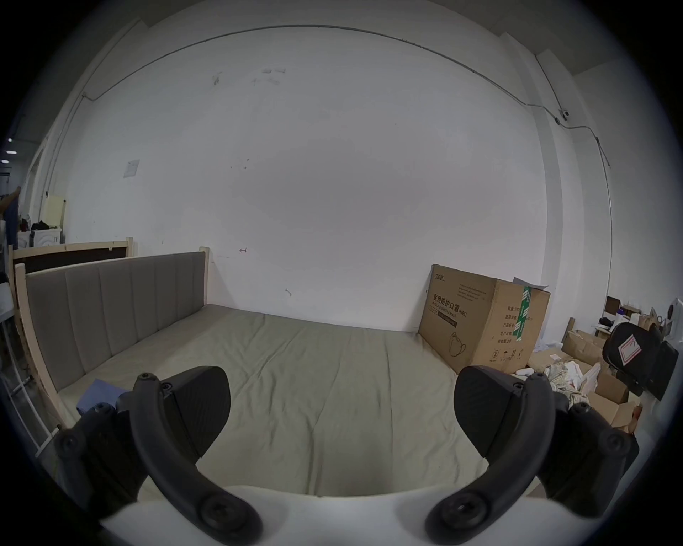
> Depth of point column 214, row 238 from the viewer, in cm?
That's 116.0 centimetres.
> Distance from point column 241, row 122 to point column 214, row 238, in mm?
Best guess: 860 millimetres.
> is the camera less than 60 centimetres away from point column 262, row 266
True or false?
false
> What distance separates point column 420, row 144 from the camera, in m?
It's 1.175 metres away.
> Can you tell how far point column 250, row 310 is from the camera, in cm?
124.8 centimetres, roughly.
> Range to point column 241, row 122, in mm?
Approximately 1053 millimetres.
